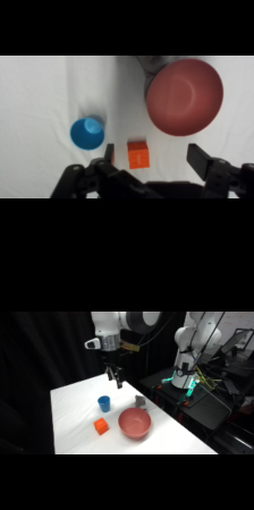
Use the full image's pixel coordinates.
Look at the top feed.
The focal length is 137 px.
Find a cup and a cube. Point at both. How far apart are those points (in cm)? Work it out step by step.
Cup: pixel (86, 134), depth ≈ 38.3 cm
Cube: pixel (137, 154), depth ≈ 36.2 cm
Gap in the image plane ≈ 15.1 cm
Depth gap = 38.3 − 36.2 = 2.1 cm
Distance = √(gap in the image plane² + depth gap²) = √(15.1² + 2.1²) = 15.2 cm
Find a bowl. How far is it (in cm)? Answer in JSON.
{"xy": [184, 97], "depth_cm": 36.7}
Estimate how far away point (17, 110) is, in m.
0.37
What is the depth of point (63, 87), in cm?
35.7
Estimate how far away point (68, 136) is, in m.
0.40
